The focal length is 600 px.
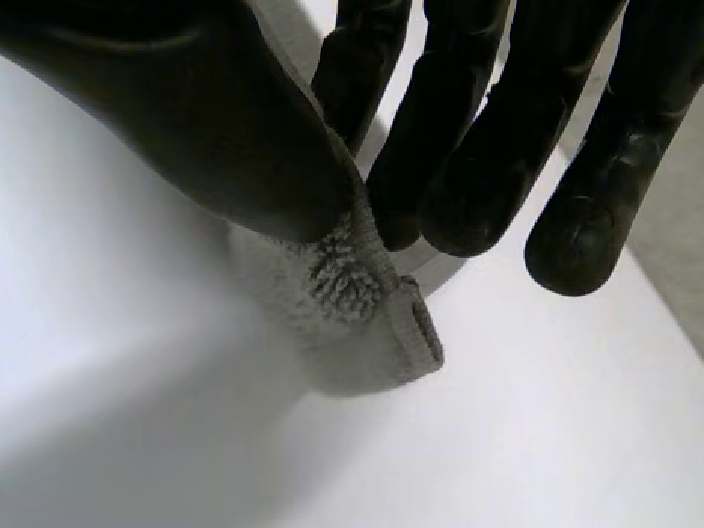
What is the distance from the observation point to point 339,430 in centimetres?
31.1

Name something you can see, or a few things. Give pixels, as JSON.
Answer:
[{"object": "towel", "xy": [362, 319]}]

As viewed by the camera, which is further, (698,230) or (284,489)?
(698,230)

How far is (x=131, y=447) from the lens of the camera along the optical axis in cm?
24.5

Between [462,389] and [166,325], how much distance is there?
0.20 m

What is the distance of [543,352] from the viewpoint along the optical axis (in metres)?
0.47

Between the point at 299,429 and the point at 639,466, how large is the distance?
12.93 inches

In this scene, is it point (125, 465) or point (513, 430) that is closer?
point (125, 465)

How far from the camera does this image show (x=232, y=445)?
0.27 metres

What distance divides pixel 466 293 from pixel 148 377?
0.827ft

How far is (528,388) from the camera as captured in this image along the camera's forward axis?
431 millimetres

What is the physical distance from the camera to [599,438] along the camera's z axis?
456mm

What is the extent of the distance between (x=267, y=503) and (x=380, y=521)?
0.216 ft

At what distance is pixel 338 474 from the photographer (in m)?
0.30

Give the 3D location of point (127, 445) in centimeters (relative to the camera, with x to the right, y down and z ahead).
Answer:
(-9.2, 7.5, 24.5)

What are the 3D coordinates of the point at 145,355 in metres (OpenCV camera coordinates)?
(-0.091, 0.041, 0.267)

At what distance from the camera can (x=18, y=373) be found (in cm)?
23.5

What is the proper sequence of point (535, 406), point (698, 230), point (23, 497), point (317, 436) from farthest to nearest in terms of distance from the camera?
point (698, 230) → point (535, 406) → point (317, 436) → point (23, 497)
